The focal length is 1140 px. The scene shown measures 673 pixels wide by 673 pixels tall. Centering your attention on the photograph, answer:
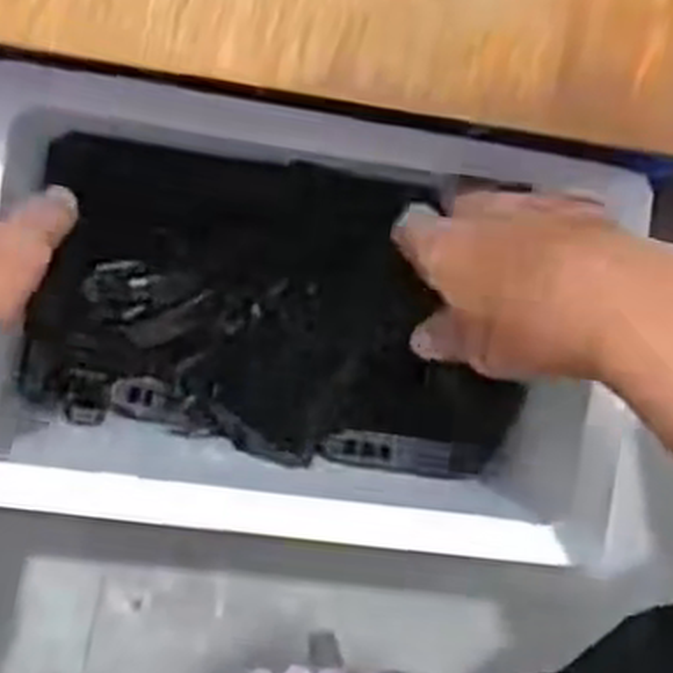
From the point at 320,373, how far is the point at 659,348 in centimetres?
27.7

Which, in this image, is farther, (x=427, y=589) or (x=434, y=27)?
(x=427, y=589)

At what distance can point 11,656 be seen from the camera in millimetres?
713

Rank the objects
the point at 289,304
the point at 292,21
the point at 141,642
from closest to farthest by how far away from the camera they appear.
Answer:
1. the point at 292,21
2. the point at 289,304
3. the point at 141,642

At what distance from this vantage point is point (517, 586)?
0.732 m

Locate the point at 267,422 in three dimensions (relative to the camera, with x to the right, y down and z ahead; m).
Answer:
(-0.034, 0.043, 0.586)

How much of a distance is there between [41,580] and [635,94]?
48.4 cm

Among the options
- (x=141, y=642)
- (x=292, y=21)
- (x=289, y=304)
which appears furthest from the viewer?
(x=141, y=642)

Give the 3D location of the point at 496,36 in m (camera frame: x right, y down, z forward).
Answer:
(0.057, -0.106, 0.393)

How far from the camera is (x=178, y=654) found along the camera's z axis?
0.732m

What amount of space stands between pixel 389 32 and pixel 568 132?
7.3cm

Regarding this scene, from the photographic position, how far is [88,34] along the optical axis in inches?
14.89

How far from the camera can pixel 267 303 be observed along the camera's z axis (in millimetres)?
598

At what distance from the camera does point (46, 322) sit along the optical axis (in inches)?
24.61

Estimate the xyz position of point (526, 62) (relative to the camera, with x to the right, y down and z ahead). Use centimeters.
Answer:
(6.8, -9.7, 39.5)

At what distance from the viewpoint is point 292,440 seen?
58.9 cm

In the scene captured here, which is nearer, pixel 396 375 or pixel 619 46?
pixel 619 46

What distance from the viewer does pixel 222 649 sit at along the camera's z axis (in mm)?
738

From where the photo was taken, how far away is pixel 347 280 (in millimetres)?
598

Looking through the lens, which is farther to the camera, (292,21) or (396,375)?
(396,375)

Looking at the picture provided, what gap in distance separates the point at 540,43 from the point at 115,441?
296 mm

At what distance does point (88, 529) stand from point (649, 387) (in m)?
0.460

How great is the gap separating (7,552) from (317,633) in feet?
0.647
